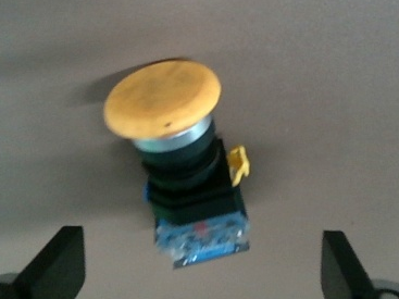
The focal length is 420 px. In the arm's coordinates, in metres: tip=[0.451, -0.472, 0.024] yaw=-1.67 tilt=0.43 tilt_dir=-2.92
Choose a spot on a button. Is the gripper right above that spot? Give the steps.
Button: pixel (184, 166)
Going straight down, the gripper lands at: (202, 250)
Error right in the image ≈ -0.004 m
Error up in the image ≈ 0.043 m
Image right, in the arm's axes = (cos(yaw), sin(yaw)) = (cos(-1.67), sin(-1.67)) = (-0.099, -0.995)
Image up, in the arm's axes = (-sin(yaw), cos(yaw)) = (0.995, -0.099)
Move = error right · image right + error up · image up = -0.004 · (-0.099, -0.995) + 0.043 · (0.995, -0.099) = (0.043, 0.000) m
Target = tip + move = (0.451, -0.472) + (0.043, 0.000) = (0.494, -0.472) m
Distance to move = √(0.043² + 0.000²) = 0.043 m
Lined up (within 0.02 m)? 0.043 ≥ 0.02, so no
